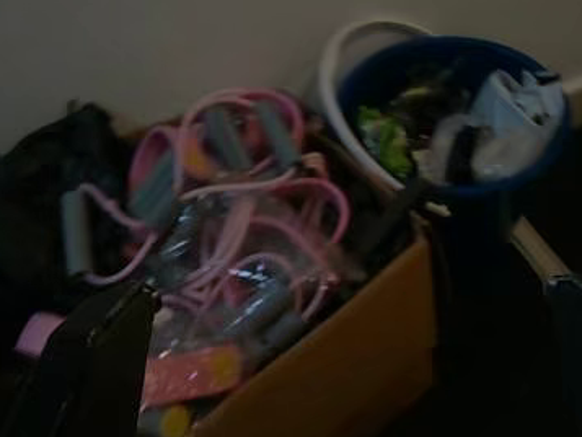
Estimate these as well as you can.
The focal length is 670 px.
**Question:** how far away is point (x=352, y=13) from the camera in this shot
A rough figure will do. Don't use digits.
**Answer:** Ninety-three centimetres

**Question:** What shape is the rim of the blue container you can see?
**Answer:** Round, like an oval from here

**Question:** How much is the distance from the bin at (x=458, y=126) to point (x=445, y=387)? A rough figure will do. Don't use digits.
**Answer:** Thirty-seven centimetres

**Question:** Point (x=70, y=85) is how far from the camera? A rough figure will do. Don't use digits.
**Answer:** Eighty-six centimetres

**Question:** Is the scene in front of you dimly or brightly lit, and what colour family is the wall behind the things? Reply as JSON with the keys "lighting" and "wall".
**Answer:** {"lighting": "dim", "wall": "grey"}

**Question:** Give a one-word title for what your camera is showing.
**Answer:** Clutter

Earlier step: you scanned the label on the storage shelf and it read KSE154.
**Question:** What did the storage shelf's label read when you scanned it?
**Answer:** The shelf label read KSE154.

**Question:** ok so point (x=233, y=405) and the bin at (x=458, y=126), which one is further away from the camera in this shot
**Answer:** The bin at (x=458, y=126)

